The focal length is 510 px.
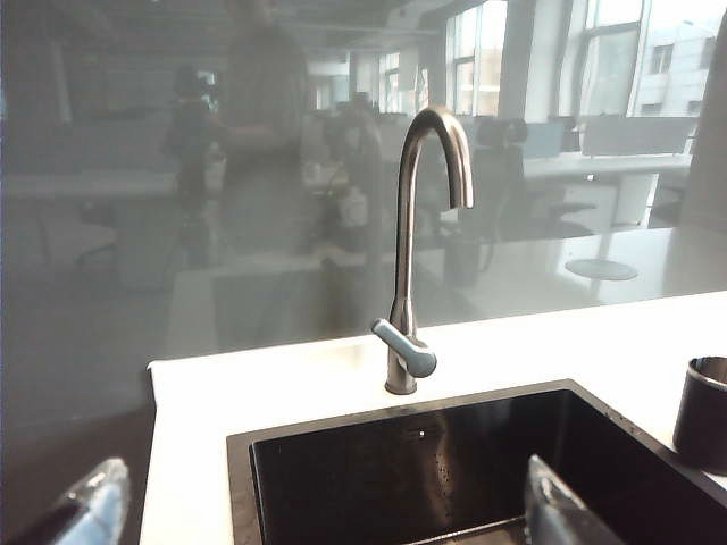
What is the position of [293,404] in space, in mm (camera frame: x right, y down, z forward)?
(-108, 177, 697)

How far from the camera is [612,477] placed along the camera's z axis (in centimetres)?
66.0

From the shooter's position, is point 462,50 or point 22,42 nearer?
point 22,42

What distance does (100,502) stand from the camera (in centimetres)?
8.3

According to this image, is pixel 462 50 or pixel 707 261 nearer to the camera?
pixel 462 50

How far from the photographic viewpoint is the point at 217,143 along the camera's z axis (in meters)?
0.64

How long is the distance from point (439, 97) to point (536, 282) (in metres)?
0.35

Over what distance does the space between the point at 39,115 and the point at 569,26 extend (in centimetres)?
69.9

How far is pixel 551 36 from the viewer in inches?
29.33

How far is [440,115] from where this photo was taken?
1.740ft

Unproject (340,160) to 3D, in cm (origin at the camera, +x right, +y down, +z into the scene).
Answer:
(-4.5, -15.3, 69.5)

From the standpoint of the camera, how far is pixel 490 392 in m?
0.72

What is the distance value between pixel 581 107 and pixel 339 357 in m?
0.53

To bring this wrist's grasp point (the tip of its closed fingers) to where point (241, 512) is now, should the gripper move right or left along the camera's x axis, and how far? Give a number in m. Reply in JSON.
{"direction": "left", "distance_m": 0.118}

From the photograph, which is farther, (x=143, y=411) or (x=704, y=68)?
(x=704, y=68)

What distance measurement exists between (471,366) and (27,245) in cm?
62.7

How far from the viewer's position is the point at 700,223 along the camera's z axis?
37.12 inches

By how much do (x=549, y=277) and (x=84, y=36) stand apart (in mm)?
736

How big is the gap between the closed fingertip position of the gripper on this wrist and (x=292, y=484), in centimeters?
58.7

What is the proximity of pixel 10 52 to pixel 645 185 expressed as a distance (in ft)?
3.00

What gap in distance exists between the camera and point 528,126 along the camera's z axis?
77.9 centimetres

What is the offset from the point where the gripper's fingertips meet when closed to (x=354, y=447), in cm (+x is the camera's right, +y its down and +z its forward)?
(-1.4, 18.0, 55.2)

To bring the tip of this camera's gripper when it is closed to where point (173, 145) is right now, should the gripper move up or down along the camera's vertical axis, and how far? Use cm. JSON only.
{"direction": "up", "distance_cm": 19.2}

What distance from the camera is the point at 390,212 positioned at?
740 mm

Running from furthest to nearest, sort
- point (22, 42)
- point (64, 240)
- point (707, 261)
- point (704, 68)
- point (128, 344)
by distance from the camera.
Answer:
1. point (707, 261)
2. point (704, 68)
3. point (128, 344)
4. point (64, 240)
5. point (22, 42)

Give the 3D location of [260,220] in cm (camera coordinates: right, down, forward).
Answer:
(-15.0, -7.0, 68.4)

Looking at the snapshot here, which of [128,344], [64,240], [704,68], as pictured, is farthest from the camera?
[704,68]
